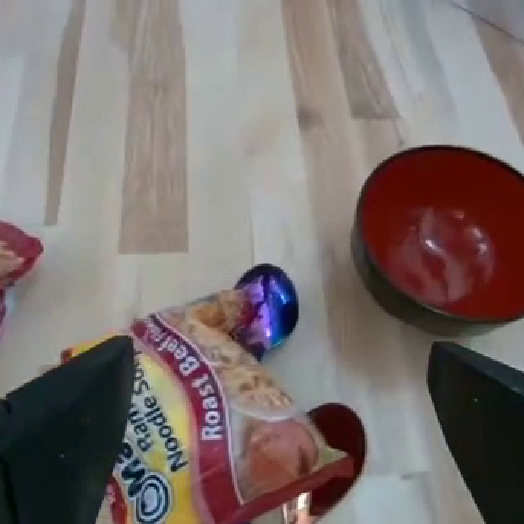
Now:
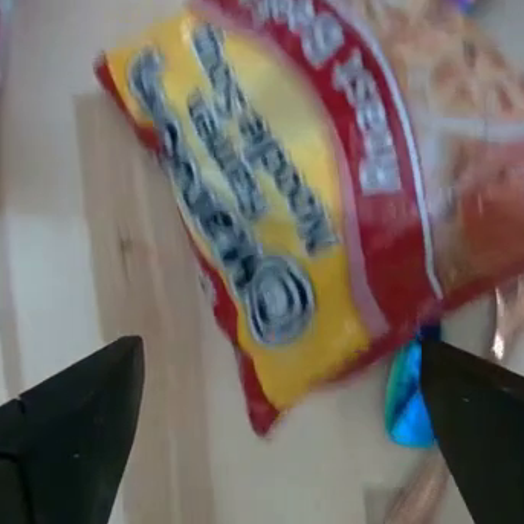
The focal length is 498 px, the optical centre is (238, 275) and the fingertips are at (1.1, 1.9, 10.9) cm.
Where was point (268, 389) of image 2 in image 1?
out of view
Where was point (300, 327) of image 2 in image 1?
[163, 518]
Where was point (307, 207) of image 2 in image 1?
[173, 446]
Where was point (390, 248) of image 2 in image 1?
[214, 473]
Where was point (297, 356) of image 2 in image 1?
out of view
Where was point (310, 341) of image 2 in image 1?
out of view
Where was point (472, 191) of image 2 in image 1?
[255, 445]
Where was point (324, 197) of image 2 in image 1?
[183, 442]
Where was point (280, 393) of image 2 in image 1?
out of view
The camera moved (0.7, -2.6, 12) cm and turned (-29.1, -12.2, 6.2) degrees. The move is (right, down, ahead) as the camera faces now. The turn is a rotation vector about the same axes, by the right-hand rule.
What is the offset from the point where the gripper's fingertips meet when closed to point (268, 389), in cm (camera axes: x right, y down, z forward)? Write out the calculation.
Match in image 1: out of view, so can't triangulate
Depth by eye ~ 13.2 cm
Right of the camera = (x - centre x) * depth / focal length = (268 - 238) * 13.2 / 498 = 0.8 cm
Down from the camera = (y - centre y) * depth / focal length = (389 - 275) * 13.2 / 498 = 3.0 cm
From the fingertips = (right, down, depth) - fingertips = (0.8, 3.0, 13.2) - (1.1, 1.9, 10.9) = (-0.3, 1.1, 2.3) cm
If I closed now, would that point be between the fingertips? no
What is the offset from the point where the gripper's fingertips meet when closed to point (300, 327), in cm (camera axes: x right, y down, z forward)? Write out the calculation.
Match in image 1: (163, 518)
Lens distortion: small
With the camera's turn undone = (163, 518) rotated by (29.1, 12.2, -6.2) degrees = (285, 248)
Shift in y = 248 - 327 = -79 px
Pixels from centre = 248 - 275 = -27 px
Depth = (focal length * move down - pixels from centre * move ahead) / shift = (498 * (-2.6) - (-27) * 12) / (-79) = (-1294.8 - (-324)) / (-79) = -970.8 / (-79) = 12.3 cm
Right of the camera = (x - centre x) * depth / focal length = (300 - 238) * 12.3 / 498 = 1.5 cm
Down from the camera = (y - centre y) * depth / focal length = (327 - 275) * 12.3 / 498 = 1.3 cm
From the fingertips = (right, down, depth) - fingertips = (1.5, 1.3, 12.3) - (1.1, 1.9, 10.9) = (0.4, -0.6, 1.4) cm
If I closed now, would that point be between the fingertips? maybe
